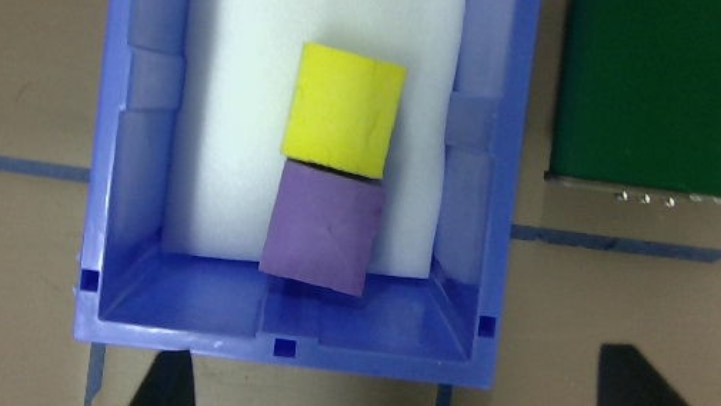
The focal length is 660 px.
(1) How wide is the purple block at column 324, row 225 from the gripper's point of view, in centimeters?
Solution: It's about 5.7 centimeters across.
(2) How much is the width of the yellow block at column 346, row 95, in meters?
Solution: My estimate is 0.057 meters.
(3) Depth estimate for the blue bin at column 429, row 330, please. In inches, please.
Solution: Looks like 13.9 inches.
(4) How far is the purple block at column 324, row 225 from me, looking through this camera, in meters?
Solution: About 0.363 meters from the camera.
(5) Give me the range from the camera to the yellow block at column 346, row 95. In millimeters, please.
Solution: About 364 millimeters from the camera.
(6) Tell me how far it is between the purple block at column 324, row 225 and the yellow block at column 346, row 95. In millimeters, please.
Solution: Estimated: 72 millimeters.
